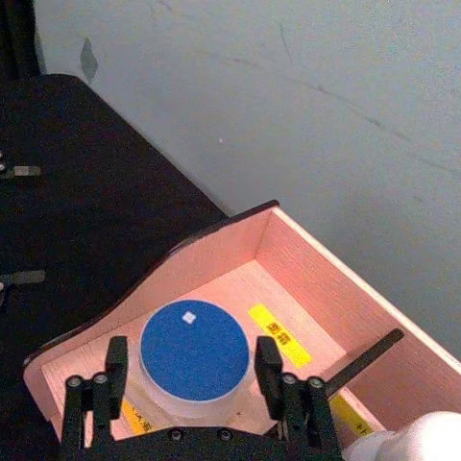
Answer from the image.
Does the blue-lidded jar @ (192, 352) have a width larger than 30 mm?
Yes.

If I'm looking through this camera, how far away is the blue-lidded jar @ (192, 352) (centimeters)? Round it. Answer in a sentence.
The distance between the lens and the blue-lidded jar @ (192, 352) is 17 cm.

